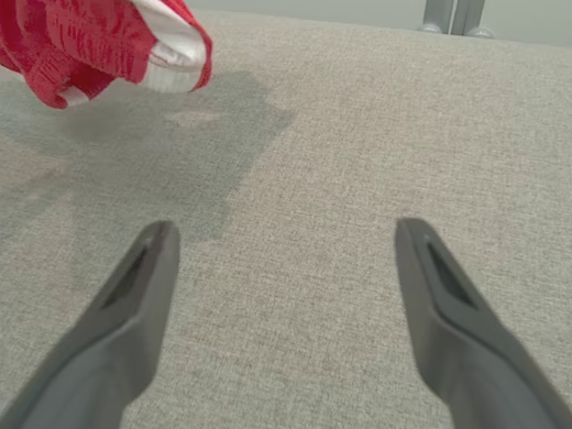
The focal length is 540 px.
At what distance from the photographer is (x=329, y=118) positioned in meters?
0.346

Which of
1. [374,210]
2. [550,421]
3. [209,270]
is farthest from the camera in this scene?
[374,210]

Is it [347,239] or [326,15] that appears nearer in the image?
[347,239]

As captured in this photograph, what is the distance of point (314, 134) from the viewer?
0.334m

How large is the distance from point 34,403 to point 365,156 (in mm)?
267

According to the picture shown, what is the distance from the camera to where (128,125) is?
1.129ft

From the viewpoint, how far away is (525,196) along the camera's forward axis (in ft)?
0.960

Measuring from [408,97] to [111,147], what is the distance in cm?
19.6

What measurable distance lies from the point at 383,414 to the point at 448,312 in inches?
5.77

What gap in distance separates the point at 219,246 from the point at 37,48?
12.8cm

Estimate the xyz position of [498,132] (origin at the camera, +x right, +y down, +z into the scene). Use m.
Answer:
(0.129, -0.050, 0.333)

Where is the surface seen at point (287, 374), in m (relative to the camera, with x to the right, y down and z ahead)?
(0.000, 0.067, 0.228)

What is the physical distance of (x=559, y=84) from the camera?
38.0cm

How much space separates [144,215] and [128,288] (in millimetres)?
205

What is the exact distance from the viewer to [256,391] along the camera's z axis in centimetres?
22.5

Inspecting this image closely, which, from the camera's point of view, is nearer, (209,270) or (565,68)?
(209,270)

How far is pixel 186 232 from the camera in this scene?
27.9cm

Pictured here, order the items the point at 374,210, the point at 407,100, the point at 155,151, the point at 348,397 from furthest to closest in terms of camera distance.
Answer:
the point at 407,100, the point at 155,151, the point at 374,210, the point at 348,397

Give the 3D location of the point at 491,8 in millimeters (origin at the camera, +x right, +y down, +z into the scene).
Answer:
(267, -268, 703)

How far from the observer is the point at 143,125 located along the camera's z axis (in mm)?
344

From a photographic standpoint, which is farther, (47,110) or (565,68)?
(565,68)

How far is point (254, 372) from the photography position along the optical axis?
23.0 centimetres

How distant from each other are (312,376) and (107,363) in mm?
162
